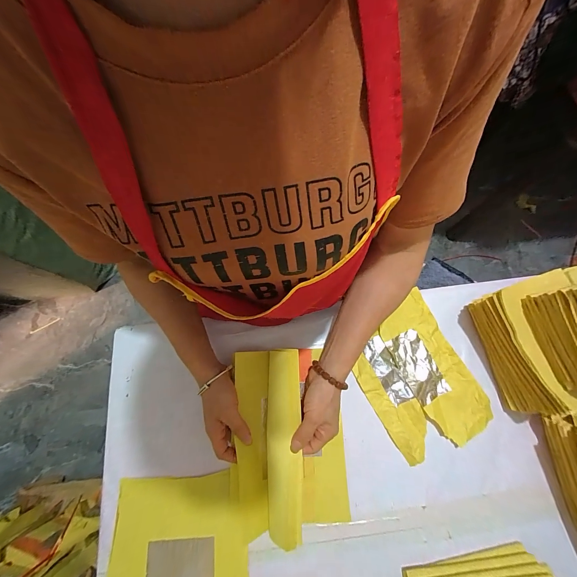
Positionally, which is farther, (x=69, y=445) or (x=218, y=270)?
(x=69, y=445)

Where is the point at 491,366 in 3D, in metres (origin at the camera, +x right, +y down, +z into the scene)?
(0.317, 0.121, 0.403)

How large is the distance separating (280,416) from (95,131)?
0.347 meters

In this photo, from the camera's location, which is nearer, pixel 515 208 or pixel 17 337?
pixel 17 337

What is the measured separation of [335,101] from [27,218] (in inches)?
50.39

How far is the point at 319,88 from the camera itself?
0.433 ft

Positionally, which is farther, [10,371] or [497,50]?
[10,371]

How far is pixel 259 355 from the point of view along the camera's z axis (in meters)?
0.390

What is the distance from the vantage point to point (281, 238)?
0.582 feet

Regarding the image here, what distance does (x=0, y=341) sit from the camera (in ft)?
4.309

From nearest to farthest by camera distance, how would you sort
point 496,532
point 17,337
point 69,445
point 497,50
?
1. point 497,50
2. point 496,532
3. point 69,445
4. point 17,337

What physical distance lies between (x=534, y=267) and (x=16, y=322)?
277.9 cm

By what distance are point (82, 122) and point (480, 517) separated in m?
0.591

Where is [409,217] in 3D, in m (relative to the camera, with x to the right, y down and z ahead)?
(0.121, -0.071, 0.259)

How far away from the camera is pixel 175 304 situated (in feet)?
1.145

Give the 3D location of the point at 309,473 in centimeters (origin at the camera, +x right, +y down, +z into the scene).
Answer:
(3.0, 26.2, 36.6)

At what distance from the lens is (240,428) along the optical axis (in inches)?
13.36

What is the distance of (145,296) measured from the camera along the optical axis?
334 mm

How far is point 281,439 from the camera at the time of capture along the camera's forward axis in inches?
13.51

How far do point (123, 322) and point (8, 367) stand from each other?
1.799ft

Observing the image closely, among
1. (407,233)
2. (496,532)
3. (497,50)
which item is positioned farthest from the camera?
(496,532)

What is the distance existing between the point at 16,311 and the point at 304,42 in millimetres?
1983

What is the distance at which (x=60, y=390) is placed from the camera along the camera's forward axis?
4.140ft
